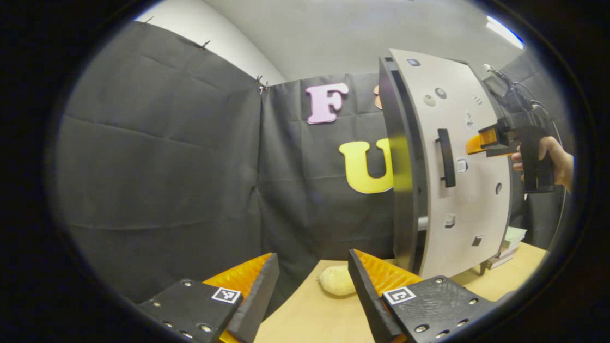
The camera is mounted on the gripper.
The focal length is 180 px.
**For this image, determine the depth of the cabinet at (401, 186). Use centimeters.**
56.6 cm

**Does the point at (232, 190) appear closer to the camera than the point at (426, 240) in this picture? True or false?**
false

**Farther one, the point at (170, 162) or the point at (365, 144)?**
the point at (365, 144)

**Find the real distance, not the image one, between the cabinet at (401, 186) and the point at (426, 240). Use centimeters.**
28.3 cm

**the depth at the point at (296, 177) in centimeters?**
100.7 cm

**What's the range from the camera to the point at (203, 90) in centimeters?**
74.7 cm

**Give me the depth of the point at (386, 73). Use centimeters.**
47.3 cm

